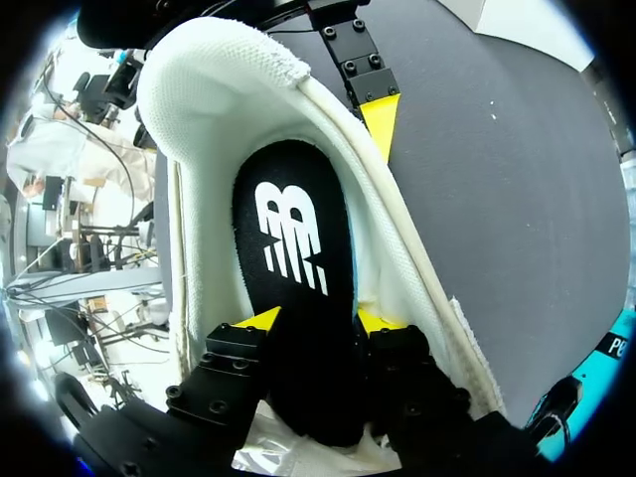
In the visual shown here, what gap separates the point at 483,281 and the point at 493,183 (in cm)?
6.6

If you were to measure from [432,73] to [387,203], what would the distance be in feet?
0.47

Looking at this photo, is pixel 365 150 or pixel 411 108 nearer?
pixel 365 150

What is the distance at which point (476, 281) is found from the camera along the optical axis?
4.17 inches

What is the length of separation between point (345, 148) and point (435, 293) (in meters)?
0.06

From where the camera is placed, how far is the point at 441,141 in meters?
0.11

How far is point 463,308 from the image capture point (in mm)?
108

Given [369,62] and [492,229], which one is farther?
[492,229]

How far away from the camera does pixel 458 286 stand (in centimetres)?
11.0

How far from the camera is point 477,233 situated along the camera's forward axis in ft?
0.35

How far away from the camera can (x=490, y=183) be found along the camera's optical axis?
103 mm

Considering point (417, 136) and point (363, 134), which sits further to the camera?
point (417, 136)

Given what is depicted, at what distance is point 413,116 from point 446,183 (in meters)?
0.05

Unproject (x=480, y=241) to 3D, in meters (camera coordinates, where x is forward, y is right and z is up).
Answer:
(0.106, 0.103, -0.005)

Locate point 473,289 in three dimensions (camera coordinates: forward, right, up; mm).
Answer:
(106, 100, -36)

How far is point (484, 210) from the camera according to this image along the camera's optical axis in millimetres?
105

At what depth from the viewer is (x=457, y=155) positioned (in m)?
0.11
